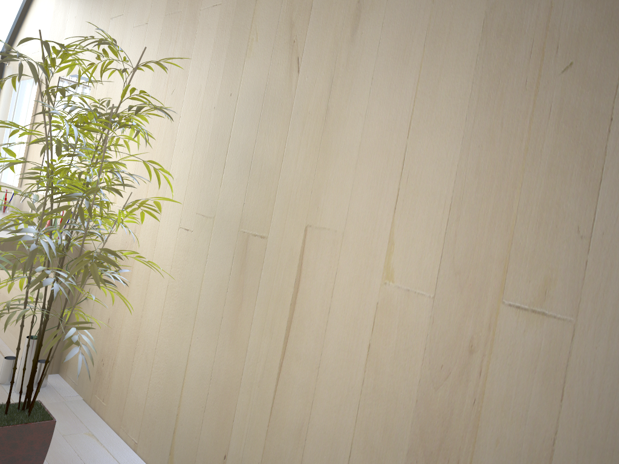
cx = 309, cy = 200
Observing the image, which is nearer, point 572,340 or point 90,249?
point 572,340

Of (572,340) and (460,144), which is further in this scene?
(460,144)

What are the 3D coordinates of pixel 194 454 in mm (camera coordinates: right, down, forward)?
(-454, 1006, 2112)

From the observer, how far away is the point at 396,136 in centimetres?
163

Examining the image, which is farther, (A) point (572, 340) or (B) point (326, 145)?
(B) point (326, 145)

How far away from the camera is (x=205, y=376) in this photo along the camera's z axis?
2134mm

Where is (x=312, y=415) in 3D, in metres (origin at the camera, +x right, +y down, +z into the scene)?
(0.01, 0.69, 1.71)

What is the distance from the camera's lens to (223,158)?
2.27 m

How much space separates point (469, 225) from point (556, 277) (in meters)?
0.26

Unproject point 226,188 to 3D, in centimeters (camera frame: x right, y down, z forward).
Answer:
(-35, -5, 222)

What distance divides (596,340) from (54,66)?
5.78 ft

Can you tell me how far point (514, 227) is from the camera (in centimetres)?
133

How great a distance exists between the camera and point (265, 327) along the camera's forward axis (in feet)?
6.32

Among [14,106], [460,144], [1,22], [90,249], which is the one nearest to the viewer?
[460,144]

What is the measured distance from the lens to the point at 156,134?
107 inches

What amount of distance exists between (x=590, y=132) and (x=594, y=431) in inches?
25.8

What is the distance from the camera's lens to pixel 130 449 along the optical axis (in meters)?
2.44

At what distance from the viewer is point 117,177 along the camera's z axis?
6.61ft

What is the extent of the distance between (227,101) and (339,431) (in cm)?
139

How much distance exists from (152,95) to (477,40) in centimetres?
187

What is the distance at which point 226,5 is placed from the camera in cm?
243

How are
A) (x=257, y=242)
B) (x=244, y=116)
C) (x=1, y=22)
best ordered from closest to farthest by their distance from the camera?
(x=257, y=242), (x=244, y=116), (x=1, y=22)

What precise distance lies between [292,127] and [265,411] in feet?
3.33
